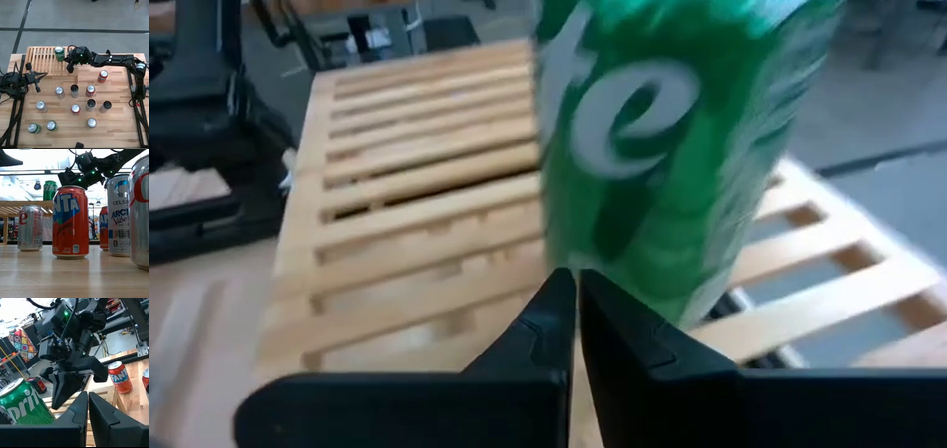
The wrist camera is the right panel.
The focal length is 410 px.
estimated depth of the green can at (673, 149): 0.092 m.
closest between the surface at (530, 168) and the surface at (785, 323): The surface at (785, 323).
the surface at (866, 111) depth estimate: 2.174 m.
relative depth the surface at (840, 26) wrt the surface at (493, 92): 2.666 m.
the surface at (343, 237) or the surface at (478, 75) nearer camera: The surface at (343, 237).
Distance (the green can at (673, 149), the surface at (530, 168)): 0.137 m.
the surface at (478, 75) / the surface at (343, 237) distance: 0.170 m.
